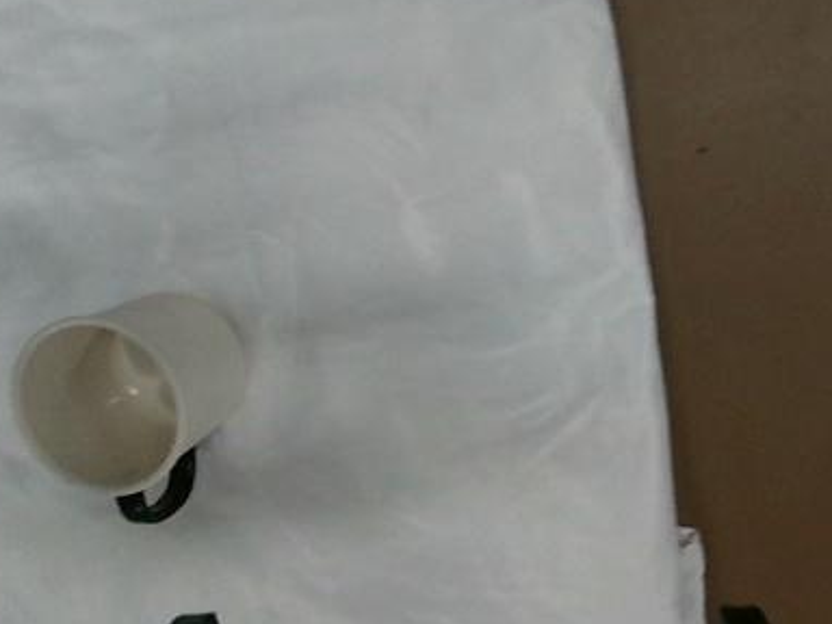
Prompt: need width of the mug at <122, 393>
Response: 10 cm

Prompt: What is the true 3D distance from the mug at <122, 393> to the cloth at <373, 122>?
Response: 22 cm

